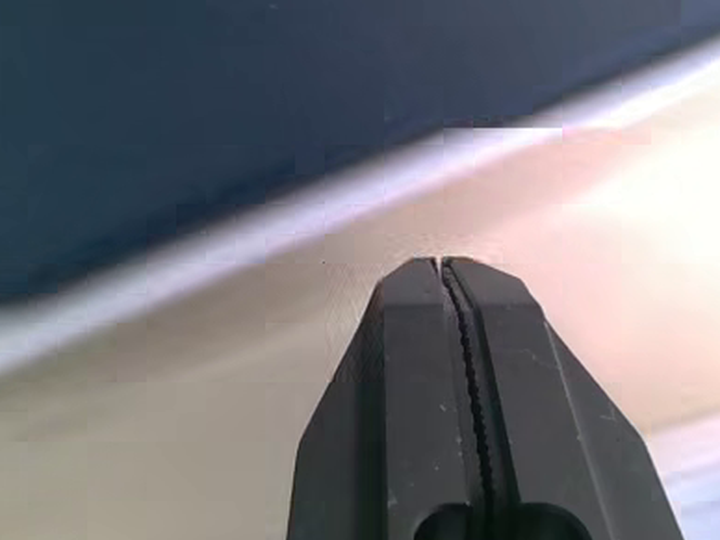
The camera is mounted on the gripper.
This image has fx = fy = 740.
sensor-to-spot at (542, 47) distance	0.112 m.
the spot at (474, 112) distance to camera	0.112 m.
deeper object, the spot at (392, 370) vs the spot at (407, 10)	The spot at (407, 10).
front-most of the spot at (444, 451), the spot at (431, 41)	The spot at (444, 451).
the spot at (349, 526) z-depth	0.060 m.
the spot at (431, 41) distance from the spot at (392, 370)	0.060 m.
